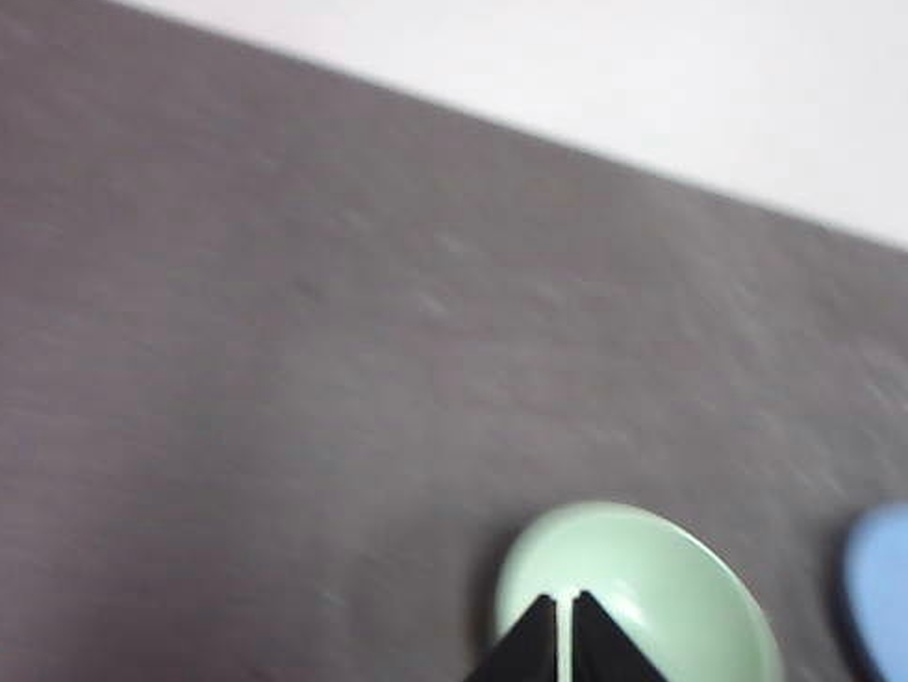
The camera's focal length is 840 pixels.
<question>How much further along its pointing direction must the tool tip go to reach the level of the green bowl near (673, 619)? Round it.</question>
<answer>Around 26 cm to go.</answer>
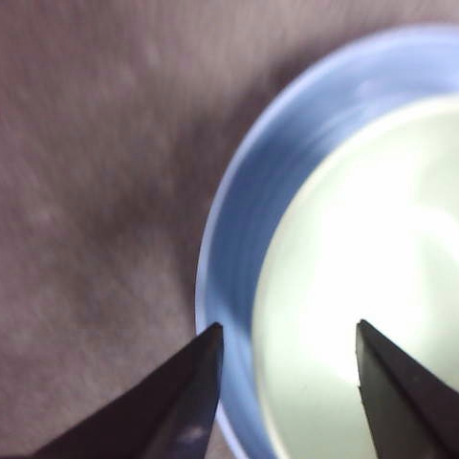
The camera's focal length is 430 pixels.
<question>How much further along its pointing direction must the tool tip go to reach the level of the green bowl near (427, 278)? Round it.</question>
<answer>Around 7 cm to go.</answer>
